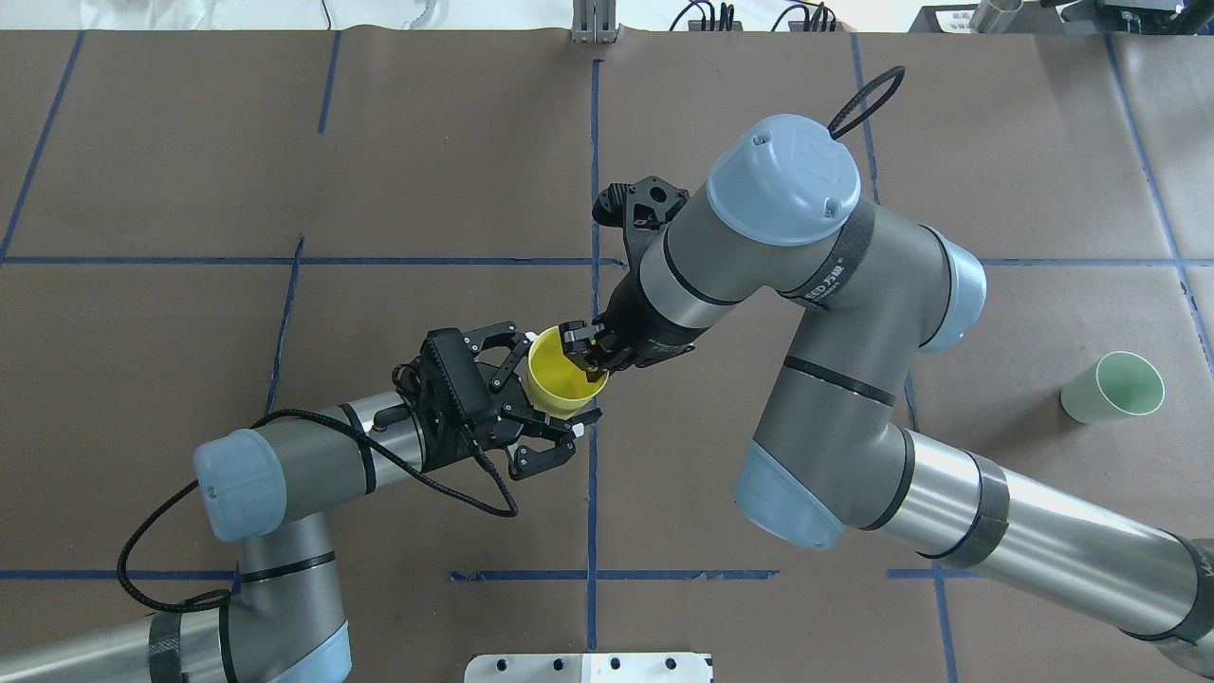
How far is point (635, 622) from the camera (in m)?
0.739
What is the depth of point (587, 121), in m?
0.979
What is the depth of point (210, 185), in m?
0.936
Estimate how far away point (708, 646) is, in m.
0.732
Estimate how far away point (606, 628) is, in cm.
73.7
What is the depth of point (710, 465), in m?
0.801
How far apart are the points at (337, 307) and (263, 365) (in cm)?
11.5
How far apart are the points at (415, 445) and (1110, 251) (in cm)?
94.0
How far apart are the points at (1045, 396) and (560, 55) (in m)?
0.827
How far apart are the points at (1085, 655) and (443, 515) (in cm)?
73.6
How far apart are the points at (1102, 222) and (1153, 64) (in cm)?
32.1
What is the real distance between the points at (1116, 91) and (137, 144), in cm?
145.3
